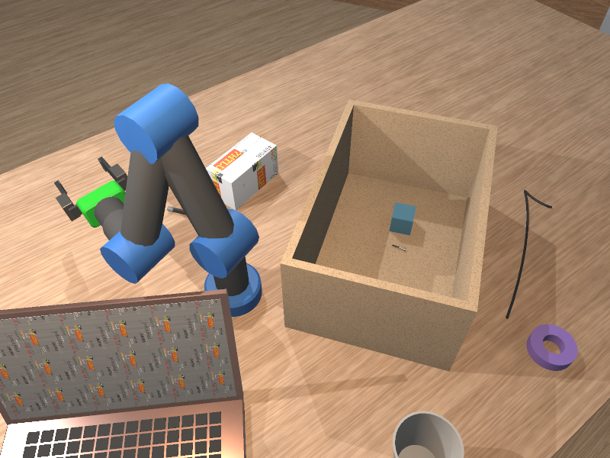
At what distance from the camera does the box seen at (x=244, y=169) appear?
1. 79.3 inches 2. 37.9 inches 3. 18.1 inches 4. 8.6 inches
2. 37.9 inches
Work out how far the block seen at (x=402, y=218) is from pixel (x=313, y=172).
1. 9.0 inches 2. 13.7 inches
1. 9.0 inches
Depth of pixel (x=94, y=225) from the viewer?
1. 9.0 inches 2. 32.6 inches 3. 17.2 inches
2. 32.6 inches
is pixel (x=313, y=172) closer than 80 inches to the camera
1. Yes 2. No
1. Yes
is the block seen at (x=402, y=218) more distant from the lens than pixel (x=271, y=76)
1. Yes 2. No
2. No
